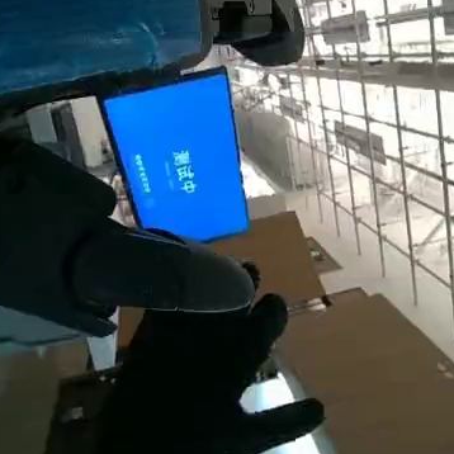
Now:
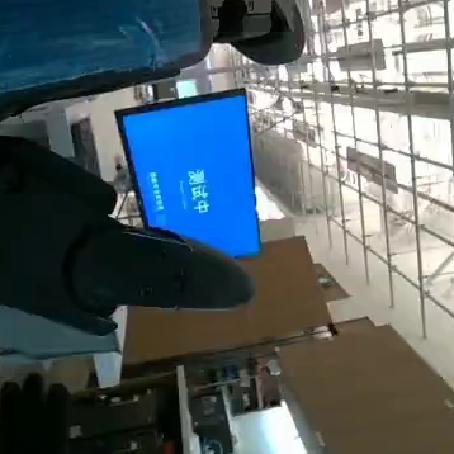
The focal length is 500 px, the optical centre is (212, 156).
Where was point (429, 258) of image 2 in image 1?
[418, 226]
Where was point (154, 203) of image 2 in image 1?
[141, 186]
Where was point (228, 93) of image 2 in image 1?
[210, 71]
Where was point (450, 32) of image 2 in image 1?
[433, 1]
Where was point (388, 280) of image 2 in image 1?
[379, 251]
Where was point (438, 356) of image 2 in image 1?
[429, 322]
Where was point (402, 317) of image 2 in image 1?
[394, 286]
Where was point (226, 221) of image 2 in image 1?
[213, 200]
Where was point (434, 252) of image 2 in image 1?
[423, 221]
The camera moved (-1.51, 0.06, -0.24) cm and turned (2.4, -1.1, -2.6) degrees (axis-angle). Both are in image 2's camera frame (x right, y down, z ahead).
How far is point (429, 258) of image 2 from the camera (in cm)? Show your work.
Same point in image 1: (418, 226)
Lens distortion: small
With the camera's turn undone = (418, 226) rotated by (-2.4, 1.1, 2.6) degrees = (427, 258)
Disparity in x = 427 - 429 = -2 px, too small to triangulate
Depth ~ 398.0 cm
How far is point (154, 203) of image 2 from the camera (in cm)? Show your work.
Same point in image 1: (141, 186)
Lens distortion: small
With the camera's turn undone = (141, 186) rotated by (-2.4, 1.1, 2.6) degrees = (149, 204)
Disparity in x = 149 - 154 = -5 px, too small to triangulate
Depth ~ 138.4 cm
